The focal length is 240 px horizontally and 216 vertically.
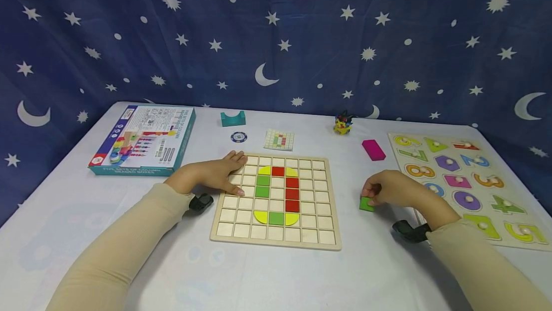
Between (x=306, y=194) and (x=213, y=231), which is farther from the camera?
(x=306, y=194)

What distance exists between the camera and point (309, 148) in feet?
1.878

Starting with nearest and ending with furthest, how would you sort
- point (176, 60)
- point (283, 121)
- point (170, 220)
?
point (170, 220) → point (176, 60) → point (283, 121)

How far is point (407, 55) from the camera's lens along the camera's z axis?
555mm

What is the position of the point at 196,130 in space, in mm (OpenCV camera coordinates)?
(-200, -69, 587)

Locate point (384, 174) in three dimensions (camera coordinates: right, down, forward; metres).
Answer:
(0.189, 0.038, 0.431)

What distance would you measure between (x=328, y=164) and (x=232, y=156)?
8.44 inches

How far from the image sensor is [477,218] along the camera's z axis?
47.0 centimetres

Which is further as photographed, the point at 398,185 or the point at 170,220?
the point at 398,185

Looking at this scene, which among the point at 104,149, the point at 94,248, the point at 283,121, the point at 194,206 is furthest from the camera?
the point at 283,121

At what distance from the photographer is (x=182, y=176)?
1.228ft

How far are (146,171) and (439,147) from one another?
0.673 metres

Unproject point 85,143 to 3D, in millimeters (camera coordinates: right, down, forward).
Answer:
(-444, -31, 527)

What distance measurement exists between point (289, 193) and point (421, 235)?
0.730ft

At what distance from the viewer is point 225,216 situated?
0.425 metres

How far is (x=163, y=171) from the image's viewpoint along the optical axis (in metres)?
0.458

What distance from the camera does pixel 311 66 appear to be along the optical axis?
1.865 ft

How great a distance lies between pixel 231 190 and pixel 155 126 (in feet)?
0.842

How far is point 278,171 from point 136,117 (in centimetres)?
37.0

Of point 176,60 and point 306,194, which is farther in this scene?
point 176,60

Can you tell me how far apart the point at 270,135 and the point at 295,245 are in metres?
0.294

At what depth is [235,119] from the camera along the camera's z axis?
598 mm

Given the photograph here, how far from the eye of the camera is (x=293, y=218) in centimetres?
43.3
